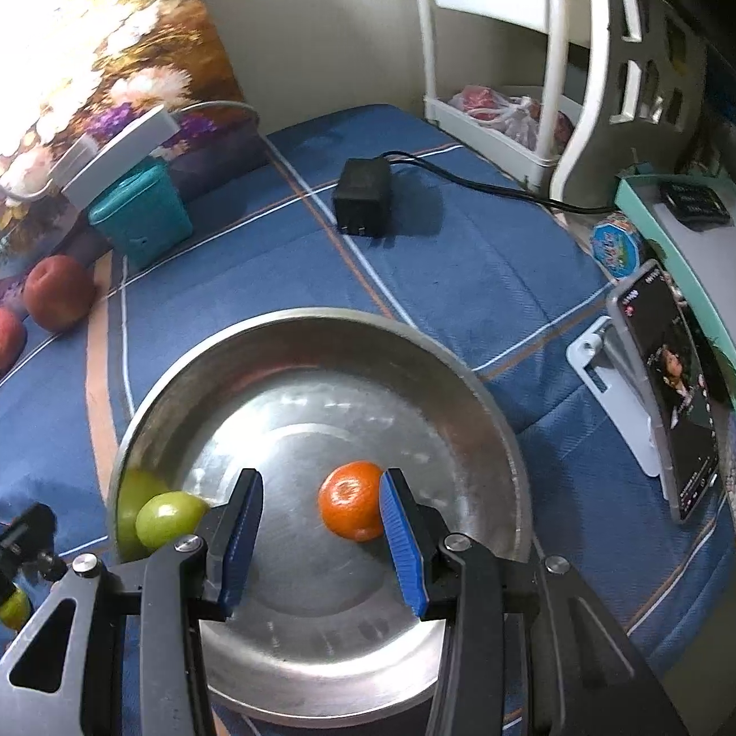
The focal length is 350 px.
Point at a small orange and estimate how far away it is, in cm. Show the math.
Location: (351, 499)
Opposite edges: (349, 462), (350, 541)
Apparent size = √((350 − 349)² + (541 − 462)²) = 79 px
Actual size ≈ 3.9 cm
Distance = focal length × actual size ÷ apparent size = 350 × 3.9 ÷ 79 = 17.3 cm
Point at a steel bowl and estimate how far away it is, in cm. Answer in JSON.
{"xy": [433, 351], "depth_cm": 17.9}
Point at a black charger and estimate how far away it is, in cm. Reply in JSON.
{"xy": [363, 196], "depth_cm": 22.7}
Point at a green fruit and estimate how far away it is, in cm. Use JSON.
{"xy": [170, 518], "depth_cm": 16.8}
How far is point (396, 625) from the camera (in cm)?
15.7
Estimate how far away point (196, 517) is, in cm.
17.1
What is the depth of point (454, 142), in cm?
30.3
